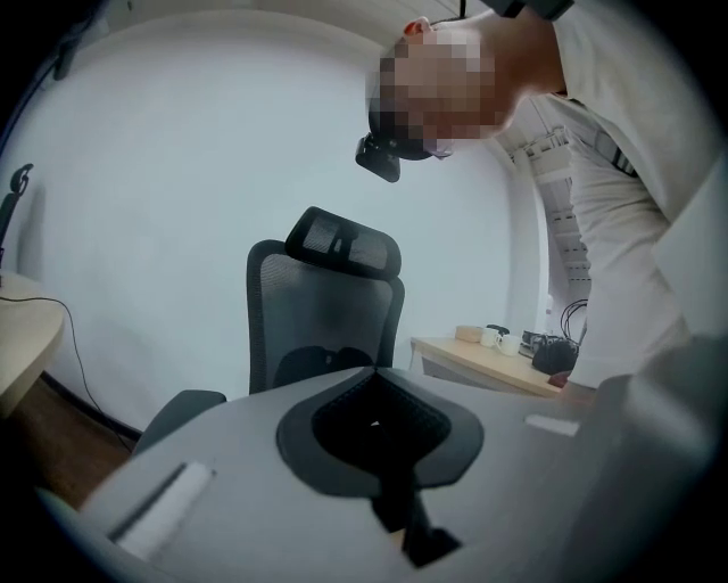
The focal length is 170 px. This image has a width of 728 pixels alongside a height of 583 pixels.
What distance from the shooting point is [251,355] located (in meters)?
0.372

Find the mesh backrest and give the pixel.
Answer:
(323,308)
